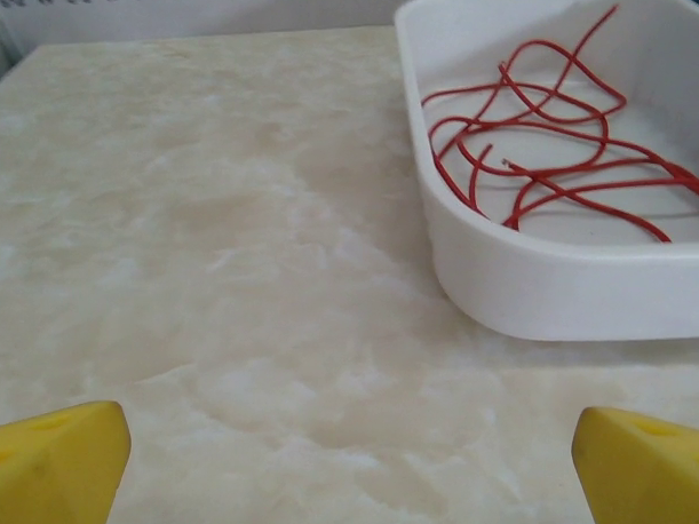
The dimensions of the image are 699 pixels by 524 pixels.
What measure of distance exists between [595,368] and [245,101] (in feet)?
0.94

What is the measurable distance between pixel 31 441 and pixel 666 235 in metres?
0.25

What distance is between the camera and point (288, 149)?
0.29 m

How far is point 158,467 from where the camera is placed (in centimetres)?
15.4

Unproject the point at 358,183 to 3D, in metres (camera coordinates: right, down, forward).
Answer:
(0.005, -0.045, 0.261)

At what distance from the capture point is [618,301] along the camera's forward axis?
0.14 meters

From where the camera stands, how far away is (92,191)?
0.870ft

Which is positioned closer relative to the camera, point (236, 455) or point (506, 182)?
point (236, 455)

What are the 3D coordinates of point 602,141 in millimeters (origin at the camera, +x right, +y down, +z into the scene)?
(149, -71, 264)

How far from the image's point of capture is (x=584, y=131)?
0.918ft

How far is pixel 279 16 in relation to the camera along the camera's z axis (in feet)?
1.38

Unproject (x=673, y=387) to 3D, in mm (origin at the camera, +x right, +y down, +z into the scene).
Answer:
(121, 47, 168)

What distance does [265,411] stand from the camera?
6.57 inches

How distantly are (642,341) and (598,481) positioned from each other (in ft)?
0.39

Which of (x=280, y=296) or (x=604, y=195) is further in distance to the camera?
(x=604, y=195)

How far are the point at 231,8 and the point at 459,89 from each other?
243 mm

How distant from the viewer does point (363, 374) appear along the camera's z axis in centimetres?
17.6

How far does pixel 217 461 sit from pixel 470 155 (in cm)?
19.1

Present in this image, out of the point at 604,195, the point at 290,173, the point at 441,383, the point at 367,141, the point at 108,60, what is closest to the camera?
the point at 441,383

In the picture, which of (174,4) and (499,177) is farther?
(174,4)

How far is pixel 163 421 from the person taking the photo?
0.17 meters

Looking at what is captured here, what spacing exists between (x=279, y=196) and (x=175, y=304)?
0.09 meters

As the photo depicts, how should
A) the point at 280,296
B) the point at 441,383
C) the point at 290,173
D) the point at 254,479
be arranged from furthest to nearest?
the point at 290,173 > the point at 280,296 > the point at 441,383 > the point at 254,479
